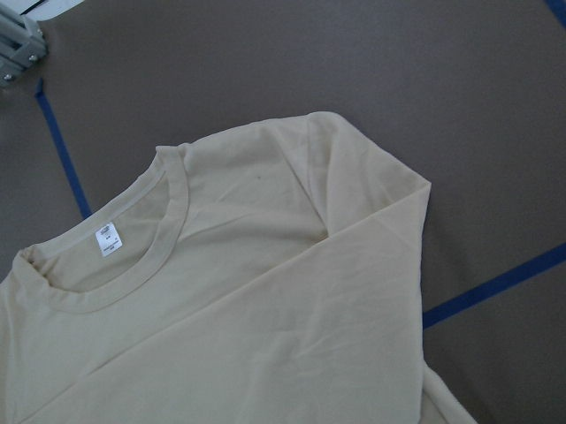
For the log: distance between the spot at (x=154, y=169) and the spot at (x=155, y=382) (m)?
0.176 meters
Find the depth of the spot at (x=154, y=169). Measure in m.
0.355 meters
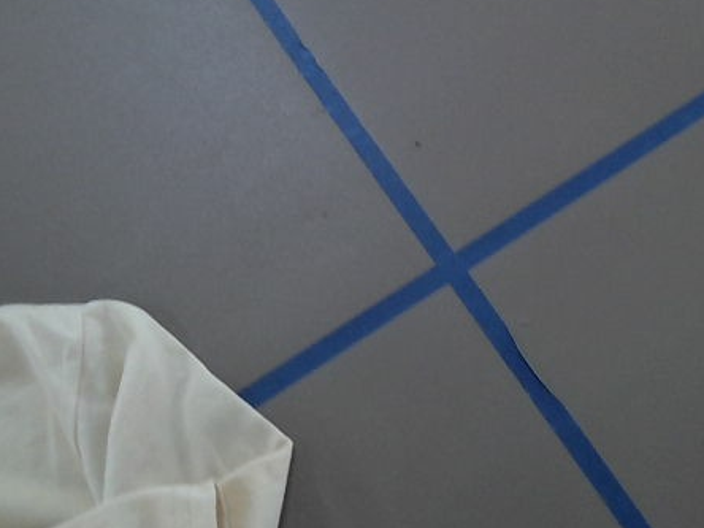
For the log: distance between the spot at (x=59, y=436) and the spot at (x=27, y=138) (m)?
0.142 meters
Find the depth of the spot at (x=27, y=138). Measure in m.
0.343 meters
